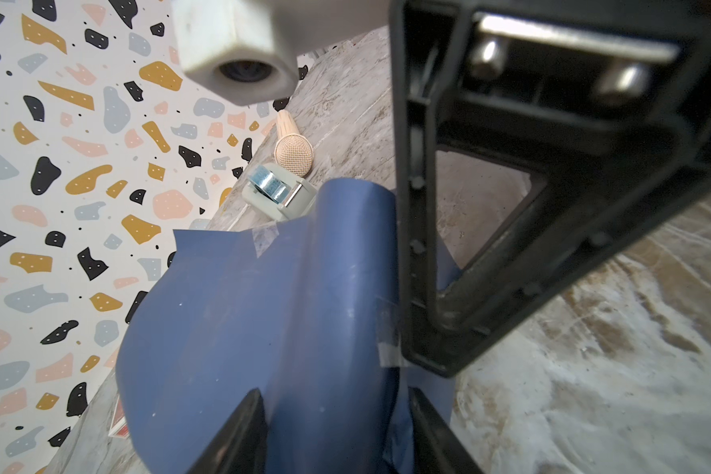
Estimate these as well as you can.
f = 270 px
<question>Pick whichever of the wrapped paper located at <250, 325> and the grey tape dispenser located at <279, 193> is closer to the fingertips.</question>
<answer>The wrapped paper.</answer>
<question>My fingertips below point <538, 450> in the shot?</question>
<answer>No.</answer>
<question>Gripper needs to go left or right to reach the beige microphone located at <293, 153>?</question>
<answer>Left.</answer>
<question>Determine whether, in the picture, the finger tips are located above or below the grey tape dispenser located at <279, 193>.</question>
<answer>Below.</answer>
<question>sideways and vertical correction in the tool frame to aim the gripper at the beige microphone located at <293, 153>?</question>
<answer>2.0 inches to the left, then 1.7 inches up.</answer>
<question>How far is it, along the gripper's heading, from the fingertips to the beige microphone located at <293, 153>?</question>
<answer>11.1 inches.</answer>
